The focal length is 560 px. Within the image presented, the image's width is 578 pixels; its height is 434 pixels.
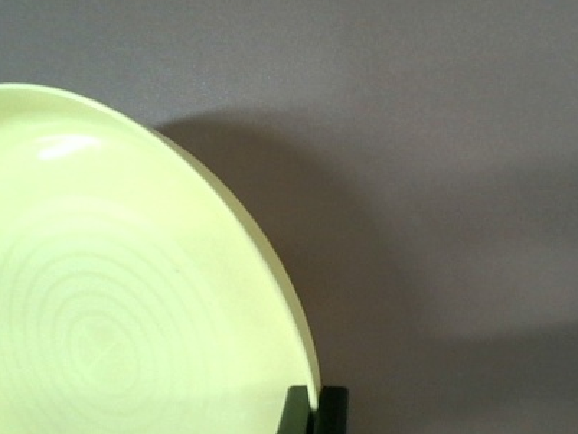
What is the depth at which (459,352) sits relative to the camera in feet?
0.72

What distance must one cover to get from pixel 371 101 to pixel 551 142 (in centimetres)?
7.0

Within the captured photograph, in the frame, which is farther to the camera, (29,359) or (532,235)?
(29,359)

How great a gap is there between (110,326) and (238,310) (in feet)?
0.18

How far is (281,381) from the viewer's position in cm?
17.6

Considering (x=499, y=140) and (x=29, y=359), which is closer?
(x=499, y=140)

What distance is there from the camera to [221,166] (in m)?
0.24

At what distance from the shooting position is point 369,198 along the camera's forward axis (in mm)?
221

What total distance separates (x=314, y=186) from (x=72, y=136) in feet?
0.29

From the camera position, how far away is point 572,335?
0.20 m

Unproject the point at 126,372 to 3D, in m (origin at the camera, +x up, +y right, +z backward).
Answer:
(-0.056, -0.058, -0.209)

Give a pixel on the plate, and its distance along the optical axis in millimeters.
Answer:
[79, 319], 212 millimeters

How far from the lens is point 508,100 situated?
0.20 metres

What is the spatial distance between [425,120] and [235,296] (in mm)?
98

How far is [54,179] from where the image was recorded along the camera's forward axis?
0.20m

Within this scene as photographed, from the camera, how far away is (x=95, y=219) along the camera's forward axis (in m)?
0.20

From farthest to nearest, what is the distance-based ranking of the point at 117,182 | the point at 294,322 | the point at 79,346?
the point at 79,346
the point at 117,182
the point at 294,322

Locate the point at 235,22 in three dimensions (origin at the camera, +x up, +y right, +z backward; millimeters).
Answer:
(78, -21, -227)
